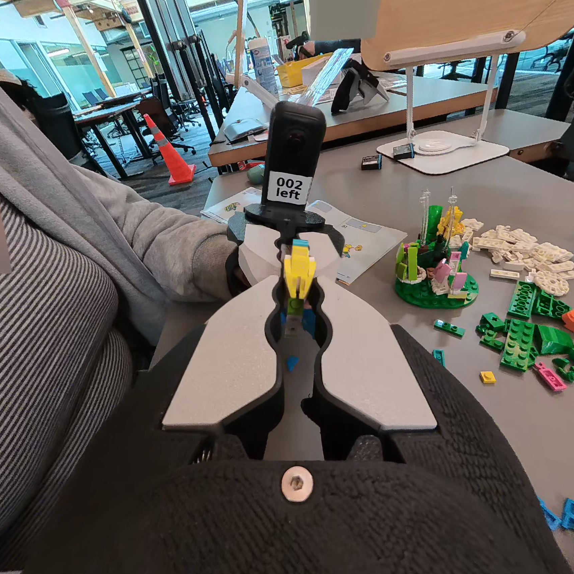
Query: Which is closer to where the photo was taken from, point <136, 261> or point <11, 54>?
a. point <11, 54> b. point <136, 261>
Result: b
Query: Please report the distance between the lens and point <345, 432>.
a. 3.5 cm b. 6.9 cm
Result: b
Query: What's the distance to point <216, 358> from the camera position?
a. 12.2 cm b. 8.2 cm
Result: b
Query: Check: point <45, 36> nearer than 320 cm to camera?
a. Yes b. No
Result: b
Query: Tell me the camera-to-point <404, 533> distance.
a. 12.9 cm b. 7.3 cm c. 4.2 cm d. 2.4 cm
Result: c
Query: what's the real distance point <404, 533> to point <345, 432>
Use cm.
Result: 2.8 cm.
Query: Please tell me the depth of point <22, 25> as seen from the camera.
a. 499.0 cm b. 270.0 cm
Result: a
